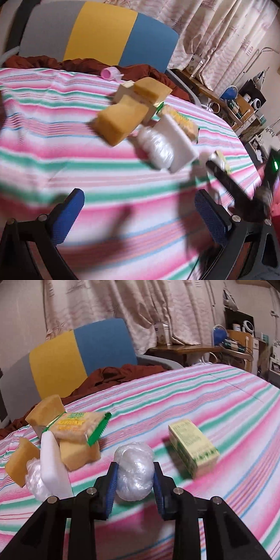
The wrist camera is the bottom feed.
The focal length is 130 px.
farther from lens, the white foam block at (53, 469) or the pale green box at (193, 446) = pale green box
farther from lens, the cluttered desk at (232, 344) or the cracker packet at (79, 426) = cluttered desk
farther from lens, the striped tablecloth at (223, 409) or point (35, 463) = striped tablecloth at (223, 409)
